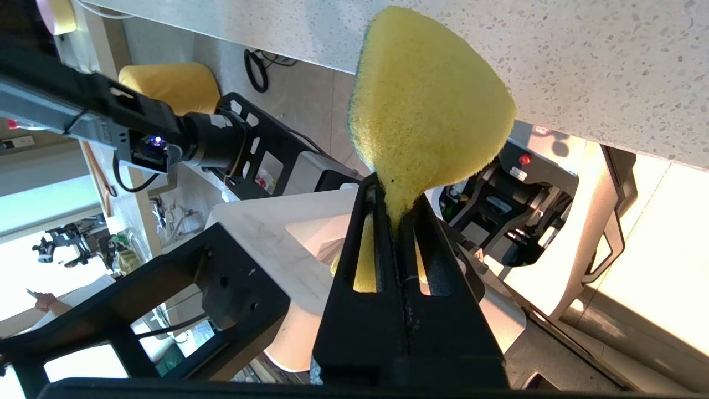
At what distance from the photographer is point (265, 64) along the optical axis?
1.917 metres

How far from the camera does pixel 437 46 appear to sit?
11.0 centimetres

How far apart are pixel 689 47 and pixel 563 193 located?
812mm

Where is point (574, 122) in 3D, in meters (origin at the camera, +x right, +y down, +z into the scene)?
(0.171, -0.062, 0.276)

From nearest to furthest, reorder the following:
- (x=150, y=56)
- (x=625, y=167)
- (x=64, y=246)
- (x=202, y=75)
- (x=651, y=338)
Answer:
(x=625, y=167) → (x=651, y=338) → (x=202, y=75) → (x=150, y=56) → (x=64, y=246)

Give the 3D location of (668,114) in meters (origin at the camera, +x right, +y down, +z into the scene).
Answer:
(0.209, -0.058, 0.235)

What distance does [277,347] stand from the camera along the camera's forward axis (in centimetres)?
25.3

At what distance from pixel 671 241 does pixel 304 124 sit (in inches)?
60.28

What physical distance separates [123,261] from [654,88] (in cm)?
177.0

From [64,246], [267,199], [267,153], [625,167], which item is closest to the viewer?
[267,199]

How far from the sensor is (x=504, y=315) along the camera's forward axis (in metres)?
0.387

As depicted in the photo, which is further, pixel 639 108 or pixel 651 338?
pixel 651 338

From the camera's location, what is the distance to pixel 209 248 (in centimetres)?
27.4

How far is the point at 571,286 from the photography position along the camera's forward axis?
3.165 feet

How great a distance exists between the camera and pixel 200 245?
271 mm

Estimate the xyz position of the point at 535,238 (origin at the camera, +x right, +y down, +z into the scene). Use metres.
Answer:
(0.537, 0.111, 1.059)

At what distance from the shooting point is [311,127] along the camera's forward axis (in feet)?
5.998

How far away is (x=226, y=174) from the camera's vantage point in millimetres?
634

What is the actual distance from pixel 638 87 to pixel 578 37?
0.054 m

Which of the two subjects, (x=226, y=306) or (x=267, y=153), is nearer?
(x=226, y=306)

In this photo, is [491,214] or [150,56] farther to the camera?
[150,56]

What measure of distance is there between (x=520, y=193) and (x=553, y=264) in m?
0.212

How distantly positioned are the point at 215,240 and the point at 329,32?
0.281 m
